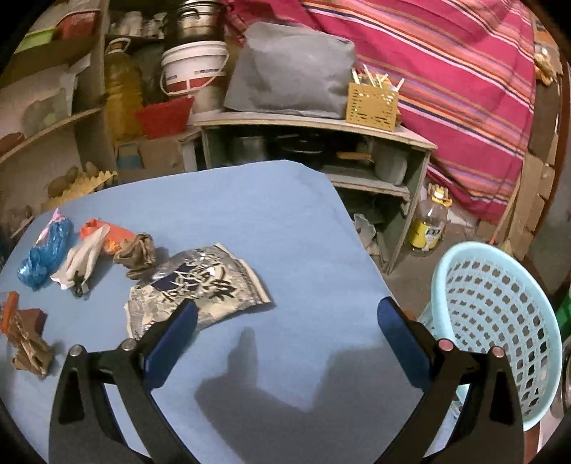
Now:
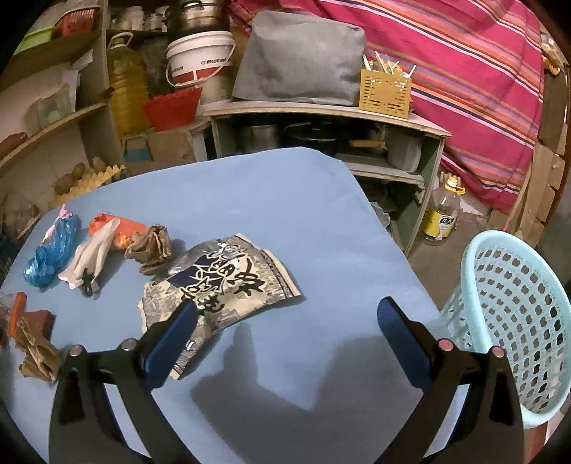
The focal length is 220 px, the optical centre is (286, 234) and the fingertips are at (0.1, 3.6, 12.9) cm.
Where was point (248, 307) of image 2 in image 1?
[222, 312]
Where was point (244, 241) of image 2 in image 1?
[222, 251]
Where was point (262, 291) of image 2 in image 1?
[233, 297]
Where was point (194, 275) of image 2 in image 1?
[174, 280]
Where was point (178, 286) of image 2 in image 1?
[160, 290]
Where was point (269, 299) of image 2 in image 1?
[240, 305]
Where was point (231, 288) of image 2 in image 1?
[206, 293]
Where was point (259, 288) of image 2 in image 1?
[231, 294]
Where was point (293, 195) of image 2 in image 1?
[273, 207]
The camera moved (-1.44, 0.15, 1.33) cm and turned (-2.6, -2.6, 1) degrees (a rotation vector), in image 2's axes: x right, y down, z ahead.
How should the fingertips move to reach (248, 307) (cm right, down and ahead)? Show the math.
Match in image 1: (222, 312)
Lens distortion: too large to triangulate
Depth by eye ~ 14.6 cm
Right of the camera ~ -2.7 cm
Down from the camera ~ 5.1 cm
Offset = (right, down, depth) - fingertips = (-2.7, 5.1, 14.6) - (0.1, 3.6, 12.9) = (-2.8, 1.5, 1.7) cm
Between the fingers? no
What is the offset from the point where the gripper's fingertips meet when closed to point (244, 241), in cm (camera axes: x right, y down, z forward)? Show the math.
Match in image 1: (222, 251)
Lens distortion: too large to triangulate
Depth by eye ~ 19.0 cm
Right of the camera = (x - centre x) * depth / focal length = (244 - 286) * 19.0 / 220 = -3.6 cm
Down from the camera = (y - centre y) * depth / focal length = (241 - 234) * 19.0 / 220 = 0.6 cm
Offset = (right, down, depth) - fingertips = (-3.6, 0.6, 19.0) - (0.1, 3.6, 12.9) = (-3.7, -3.0, 6.1) cm
Between the fingers? no
